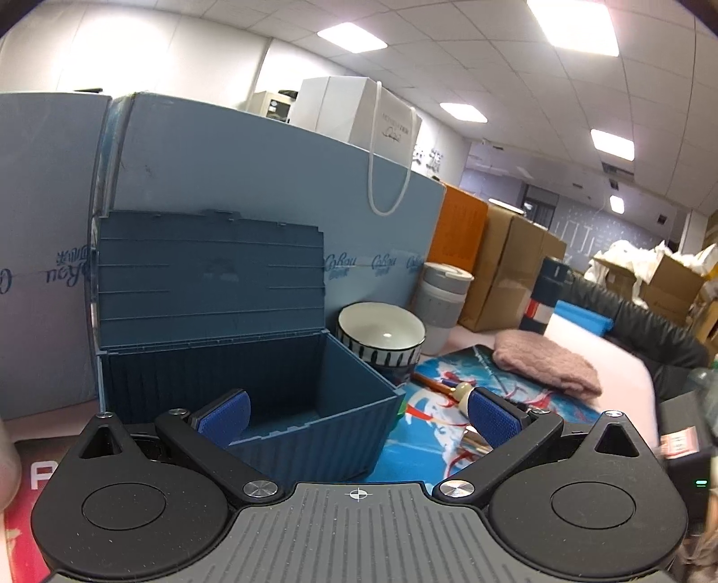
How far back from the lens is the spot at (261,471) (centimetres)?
18.5
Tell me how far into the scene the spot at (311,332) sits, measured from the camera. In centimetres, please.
31.3
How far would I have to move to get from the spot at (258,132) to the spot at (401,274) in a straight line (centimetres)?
31.6
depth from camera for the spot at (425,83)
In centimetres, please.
367.6
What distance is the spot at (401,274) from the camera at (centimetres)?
50.7
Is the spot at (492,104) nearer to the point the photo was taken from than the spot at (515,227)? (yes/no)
No
